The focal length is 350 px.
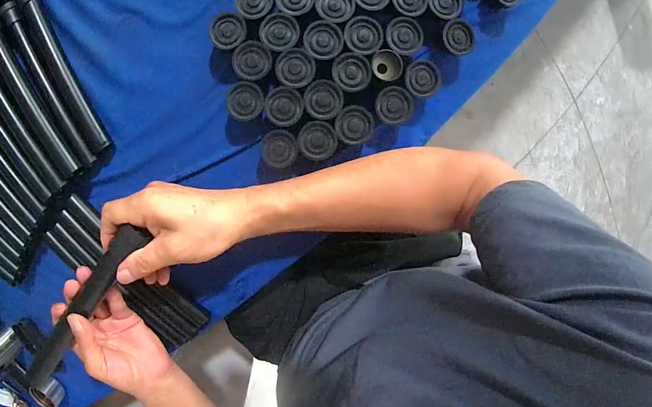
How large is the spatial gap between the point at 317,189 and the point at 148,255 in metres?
0.15

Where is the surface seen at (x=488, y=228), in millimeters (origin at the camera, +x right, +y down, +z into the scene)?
(132, 22, 262)

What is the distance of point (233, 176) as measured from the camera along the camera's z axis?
13.92 inches

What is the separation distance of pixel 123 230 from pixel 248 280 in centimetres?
16.9

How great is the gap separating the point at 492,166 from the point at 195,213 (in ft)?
0.83

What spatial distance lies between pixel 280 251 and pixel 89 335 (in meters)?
0.22

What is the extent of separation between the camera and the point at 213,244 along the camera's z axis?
0.893 ft

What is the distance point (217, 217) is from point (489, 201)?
222 mm

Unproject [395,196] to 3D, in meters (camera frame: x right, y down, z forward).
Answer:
(0.060, -0.005, 0.300)

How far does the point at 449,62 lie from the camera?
322mm

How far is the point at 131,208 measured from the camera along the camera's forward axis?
0.819 ft

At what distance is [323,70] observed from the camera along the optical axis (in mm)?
297

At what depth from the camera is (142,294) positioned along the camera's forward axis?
0.37m

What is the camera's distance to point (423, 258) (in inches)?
17.92

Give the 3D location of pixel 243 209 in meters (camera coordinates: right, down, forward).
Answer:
(-0.066, 0.005, 0.279)

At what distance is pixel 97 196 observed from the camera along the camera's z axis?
1.125ft

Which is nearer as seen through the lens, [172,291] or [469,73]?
[469,73]

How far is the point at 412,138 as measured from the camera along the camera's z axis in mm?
349

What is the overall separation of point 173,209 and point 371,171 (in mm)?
168
